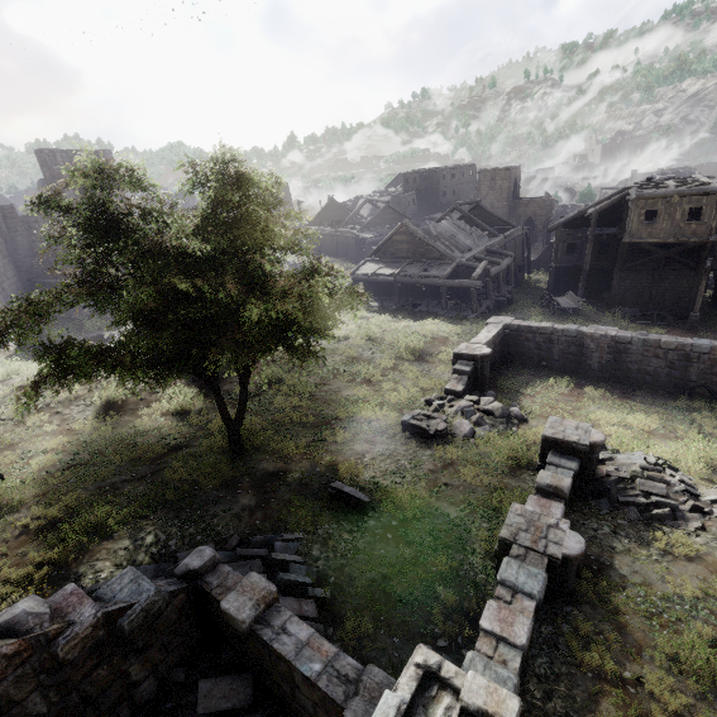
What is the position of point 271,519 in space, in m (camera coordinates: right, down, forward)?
(-2.49, 4.58, 11.42)

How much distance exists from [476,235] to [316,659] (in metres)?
36.3

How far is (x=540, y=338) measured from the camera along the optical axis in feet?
71.7

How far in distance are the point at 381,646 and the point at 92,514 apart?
29.4 ft

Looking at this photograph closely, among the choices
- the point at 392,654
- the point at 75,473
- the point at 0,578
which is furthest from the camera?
the point at 75,473

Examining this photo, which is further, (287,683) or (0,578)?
(0,578)

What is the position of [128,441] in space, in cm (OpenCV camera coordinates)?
(-886, 322, 1538)

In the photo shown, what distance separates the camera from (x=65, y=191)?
34494mm

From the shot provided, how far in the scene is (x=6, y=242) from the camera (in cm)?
3105

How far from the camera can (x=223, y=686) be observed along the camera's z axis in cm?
682

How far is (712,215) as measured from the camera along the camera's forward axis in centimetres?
2668

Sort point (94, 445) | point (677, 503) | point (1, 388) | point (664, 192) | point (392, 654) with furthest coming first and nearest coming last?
1. point (664, 192)
2. point (1, 388)
3. point (94, 445)
4. point (677, 503)
5. point (392, 654)

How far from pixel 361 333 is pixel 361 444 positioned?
11.4m

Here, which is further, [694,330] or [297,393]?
[694,330]

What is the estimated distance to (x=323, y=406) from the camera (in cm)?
1821

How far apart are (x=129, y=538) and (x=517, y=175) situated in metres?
66.6

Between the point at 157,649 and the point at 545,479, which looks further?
the point at 545,479

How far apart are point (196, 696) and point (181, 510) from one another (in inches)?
220

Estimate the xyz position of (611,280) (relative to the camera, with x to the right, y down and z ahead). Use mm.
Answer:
(21389, -6614, 34731)

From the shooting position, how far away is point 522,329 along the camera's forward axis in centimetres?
2222

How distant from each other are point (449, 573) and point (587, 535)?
4.23 metres

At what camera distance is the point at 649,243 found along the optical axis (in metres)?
30.5

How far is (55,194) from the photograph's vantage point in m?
10.2
